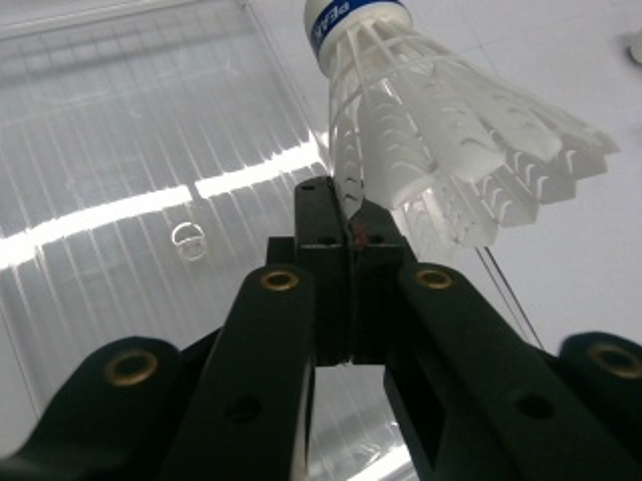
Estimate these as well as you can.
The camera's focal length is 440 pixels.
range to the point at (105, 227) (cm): 18.4
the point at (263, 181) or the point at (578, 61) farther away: point at (578, 61)
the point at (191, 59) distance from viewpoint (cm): 21.6
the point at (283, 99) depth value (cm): 22.3
